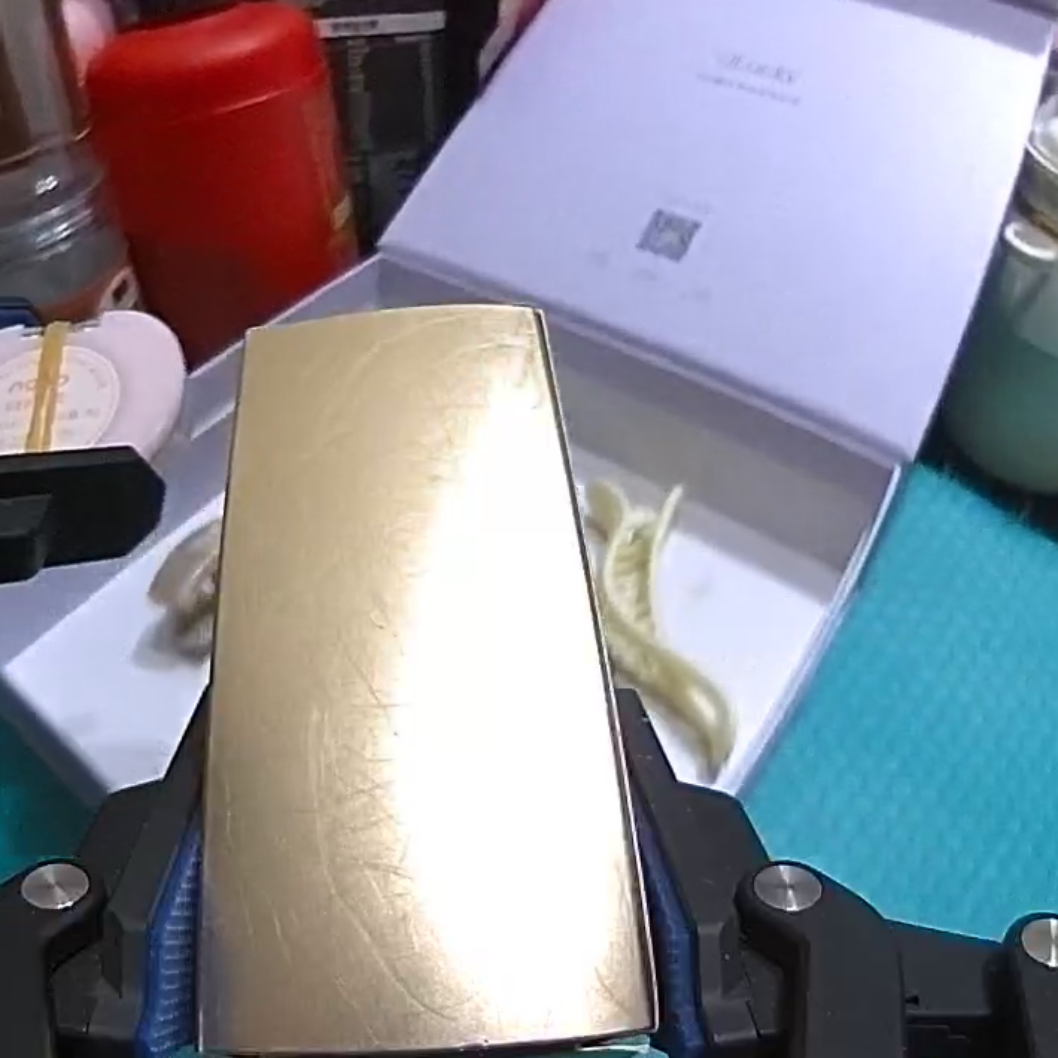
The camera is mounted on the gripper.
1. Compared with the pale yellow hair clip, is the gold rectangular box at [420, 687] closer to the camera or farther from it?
closer
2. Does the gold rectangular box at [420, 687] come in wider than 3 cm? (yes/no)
yes
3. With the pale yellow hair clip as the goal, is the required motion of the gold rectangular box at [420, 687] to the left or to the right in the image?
right
